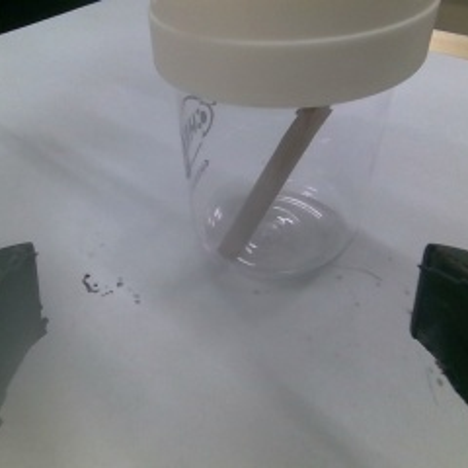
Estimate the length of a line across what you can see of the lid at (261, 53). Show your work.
Real size: about 7.3 cm
Endpoints: (155, 53), (426, 53)
Size in the image = 426 - 155 = 271 px
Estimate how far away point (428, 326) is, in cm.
8.2
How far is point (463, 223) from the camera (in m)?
0.195
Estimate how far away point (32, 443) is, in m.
0.139
